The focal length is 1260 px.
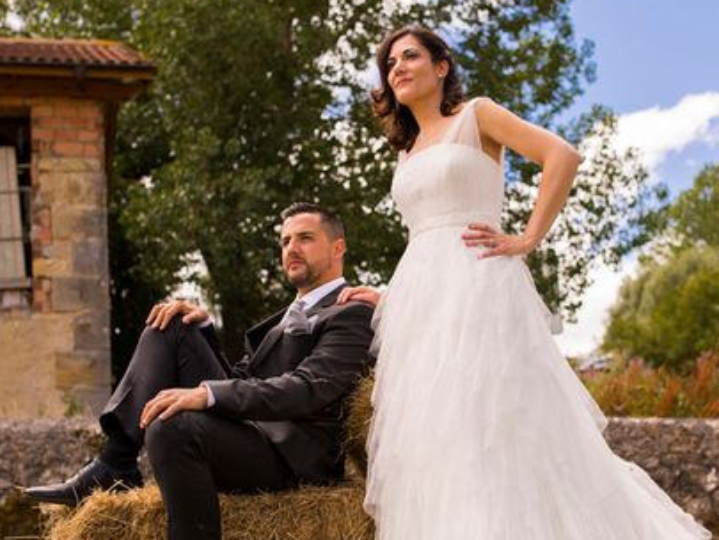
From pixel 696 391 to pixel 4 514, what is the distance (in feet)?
19.8

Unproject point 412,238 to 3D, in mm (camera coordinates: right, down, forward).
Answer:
(201, -117, 4744)

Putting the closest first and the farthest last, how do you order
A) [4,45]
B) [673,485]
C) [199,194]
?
[673,485] < [4,45] < [199,194]

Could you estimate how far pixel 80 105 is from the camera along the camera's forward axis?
13.0 meters

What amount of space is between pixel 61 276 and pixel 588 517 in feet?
29.9

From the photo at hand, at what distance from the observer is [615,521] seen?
4365 millimetres

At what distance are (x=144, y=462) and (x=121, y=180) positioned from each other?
10219 mm

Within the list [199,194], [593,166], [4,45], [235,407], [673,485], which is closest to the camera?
[235,407]

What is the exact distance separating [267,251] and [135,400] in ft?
37.7

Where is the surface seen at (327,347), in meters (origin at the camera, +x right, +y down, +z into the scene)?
(-0.12, 0.28, 4.60)

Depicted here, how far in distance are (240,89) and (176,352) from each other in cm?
1240

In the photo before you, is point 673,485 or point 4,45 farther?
point 4,45

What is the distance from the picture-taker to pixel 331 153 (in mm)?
17515

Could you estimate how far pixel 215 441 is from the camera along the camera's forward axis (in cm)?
427

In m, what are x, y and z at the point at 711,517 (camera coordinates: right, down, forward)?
(2.35, 1.66, 8.34)

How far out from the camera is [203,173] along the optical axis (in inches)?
621

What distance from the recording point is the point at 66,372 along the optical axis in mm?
12386

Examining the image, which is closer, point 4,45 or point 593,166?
point 4,45

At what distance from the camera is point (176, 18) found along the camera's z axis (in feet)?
52.5

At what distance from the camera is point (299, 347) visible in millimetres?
4711

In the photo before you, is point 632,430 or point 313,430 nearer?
point 313,430

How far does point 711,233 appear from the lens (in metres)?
46.0

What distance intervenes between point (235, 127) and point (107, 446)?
495 inches
